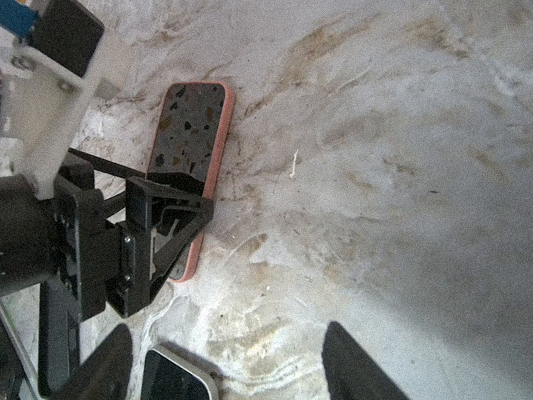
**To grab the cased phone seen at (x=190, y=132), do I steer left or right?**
left

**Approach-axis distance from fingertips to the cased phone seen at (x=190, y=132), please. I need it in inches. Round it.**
6 in

